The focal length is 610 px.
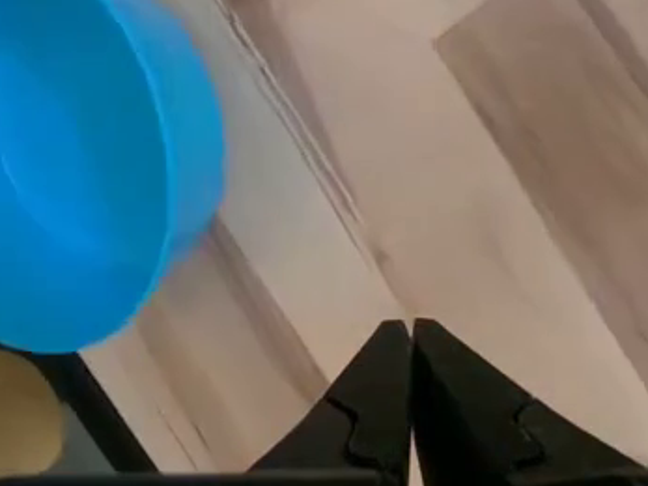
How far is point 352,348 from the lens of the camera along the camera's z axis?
0.661 feet

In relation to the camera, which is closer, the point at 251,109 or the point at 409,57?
the point at 409,57

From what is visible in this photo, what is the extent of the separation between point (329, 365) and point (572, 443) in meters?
0.149

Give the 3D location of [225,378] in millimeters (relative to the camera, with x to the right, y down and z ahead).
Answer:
(-37, 51, 228)

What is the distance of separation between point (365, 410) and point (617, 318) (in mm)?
121

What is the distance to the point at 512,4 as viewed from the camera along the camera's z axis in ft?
0.501

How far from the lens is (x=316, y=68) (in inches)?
7.06

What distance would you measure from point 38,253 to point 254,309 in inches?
3.14

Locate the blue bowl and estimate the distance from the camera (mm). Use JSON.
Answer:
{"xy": [10, 126], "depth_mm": 226}

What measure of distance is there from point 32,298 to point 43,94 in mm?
72

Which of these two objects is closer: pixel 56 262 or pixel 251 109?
pixel 251 109

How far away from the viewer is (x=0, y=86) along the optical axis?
0.221m

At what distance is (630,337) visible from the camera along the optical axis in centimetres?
16.3

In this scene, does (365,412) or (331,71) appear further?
(331,71)

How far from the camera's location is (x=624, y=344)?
16.5 cm

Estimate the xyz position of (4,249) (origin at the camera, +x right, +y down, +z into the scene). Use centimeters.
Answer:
(-11.2, 0.2, 21.7)

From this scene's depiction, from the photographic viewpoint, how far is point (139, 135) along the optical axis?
20.7 centimetres

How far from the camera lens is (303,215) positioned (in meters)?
0.195
